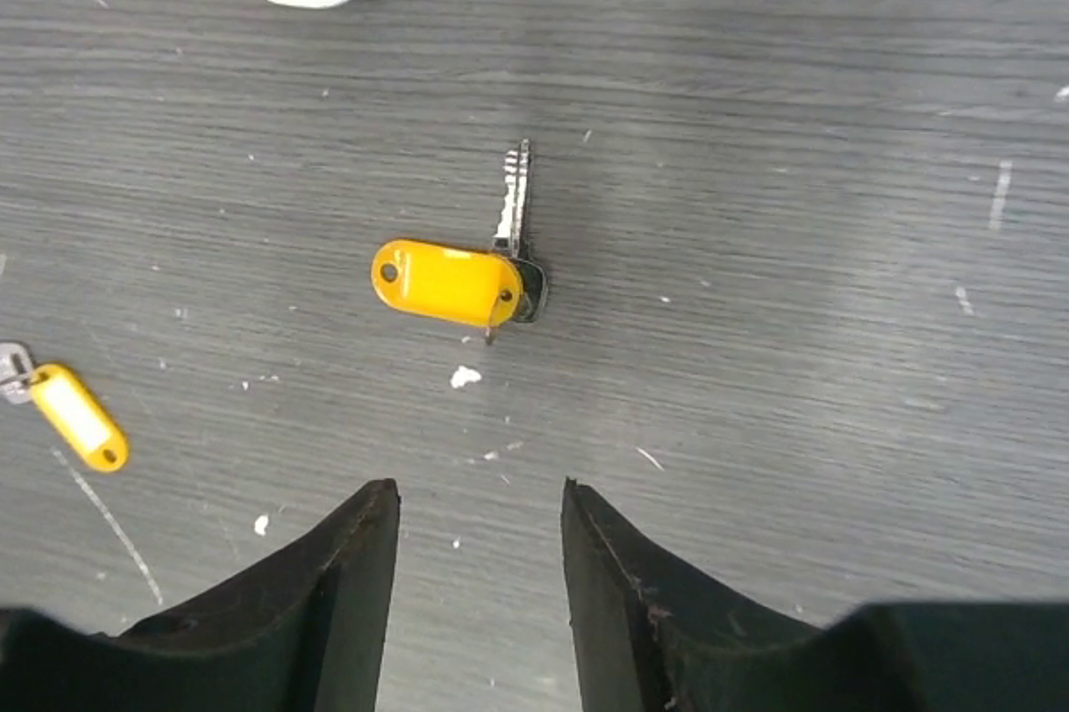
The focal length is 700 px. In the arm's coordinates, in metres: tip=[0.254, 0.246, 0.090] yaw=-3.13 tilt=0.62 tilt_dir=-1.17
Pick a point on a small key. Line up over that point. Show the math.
Small key: pixel (8, 372)
Where the gripper would land: (548, 395)
Error right in the image: about -0.217 m
Error up in the image: about -0.005 m (measured in the arm's xy plane; from this camera angle, the point appears above the landing spot)
Image right, in the arm's axes = (cos(yaw), sin(yaw)) = (cos(-3.13), sin(-3.13)) = (-1.000, -0.012)
Image up, in the arm's axes = (-sin(yaw), cos(yaw)) = (0.012, -1.000)
Move = error right * image right + error up * image up = -0.217 * (-1.000, -0.012) + (-0.005) * (0.012, -1.000) = (0.217, 0.008) m
Goal = tip + move = (0.254, 0.246) + (0.217, 0.008) = (0.471, 0.254) m
Distance to move = sqrt(0.217^2 + 0.008^2) = 0.217 m
Already lined up (within 0.02 m)? 0.217 >= 0.02, so no
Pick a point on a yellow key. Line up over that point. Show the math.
Yellow key: pixel (75, 414)
Where the gripper would land: (548, 395)
Error right in the image: about -0.184 m
Error up in the image: about -0.020 m
Image right, in the arm's axes = (cos(yaw), sin(yaw)) = (cos(-3.13), sin(-3.13)) = (-1.000, -0.012)
Image up, in the arm's axes = (-sin(yaw), cos(yaw)) = (0.012, -1.000)
Move = error right * image right + error up * image up = -0.184 * (-1.000, -0.012) + (-0.020) * (0.012, -1.000) = (0.184, 0.022) m
Goal = tip + move = (0.254, 0.246) + (0.184, 0.022) = (0.438, 0.268) m
Distance to move = sqrt(0.184^2 + 0.022^2) = 0.185 m
Already lined up (within 0.02 m)? 0.185 >= 0.02, so no
